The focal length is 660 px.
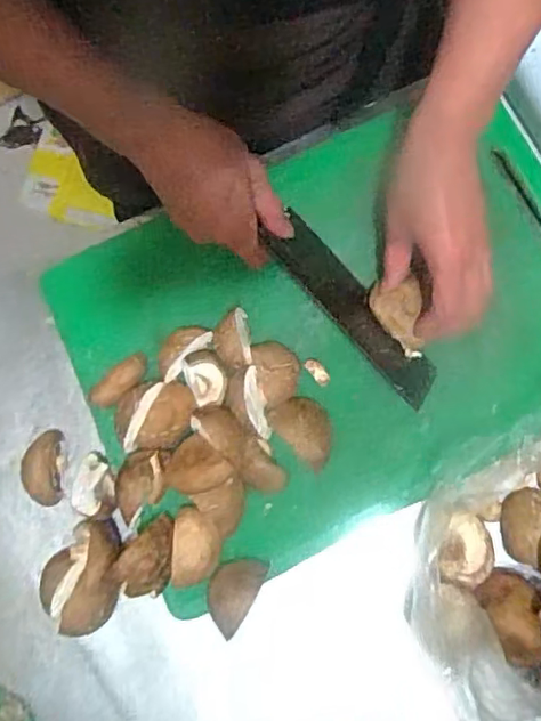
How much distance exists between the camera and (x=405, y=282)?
0.547m

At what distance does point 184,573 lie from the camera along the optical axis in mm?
558

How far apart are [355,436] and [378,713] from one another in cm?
22.4

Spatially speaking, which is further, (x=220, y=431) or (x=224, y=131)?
(x=220, y=431)

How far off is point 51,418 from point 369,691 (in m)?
0.360

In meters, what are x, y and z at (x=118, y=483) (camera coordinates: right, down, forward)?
(-0.127, 0.097, 0.588)

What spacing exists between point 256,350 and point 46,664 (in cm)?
30.5

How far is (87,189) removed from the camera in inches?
59.66

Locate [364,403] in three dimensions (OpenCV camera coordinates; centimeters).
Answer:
(8.4, 3.4, 60.0)

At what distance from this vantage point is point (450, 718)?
59.1 centimetres

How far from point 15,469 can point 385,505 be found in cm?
32.4

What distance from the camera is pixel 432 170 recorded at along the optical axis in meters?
0.471

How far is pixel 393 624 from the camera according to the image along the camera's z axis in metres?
0.636

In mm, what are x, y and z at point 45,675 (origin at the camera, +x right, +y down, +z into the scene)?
(-182, 248, 599)

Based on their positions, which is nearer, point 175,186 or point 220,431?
point 175,186

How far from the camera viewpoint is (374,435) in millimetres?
596

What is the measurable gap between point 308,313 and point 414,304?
0.342 ft

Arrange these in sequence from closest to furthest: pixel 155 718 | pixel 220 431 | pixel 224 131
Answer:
pixel 224 131 → pixel 220 431 → pixel 155 718

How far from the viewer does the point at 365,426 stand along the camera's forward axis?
0.597m

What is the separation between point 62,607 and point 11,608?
5.9 centimetres

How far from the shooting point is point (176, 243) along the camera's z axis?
2.068 ft

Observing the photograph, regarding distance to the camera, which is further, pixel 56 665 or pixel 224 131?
pixel 56 665

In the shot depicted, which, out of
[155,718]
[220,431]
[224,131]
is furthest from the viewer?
[155,718]
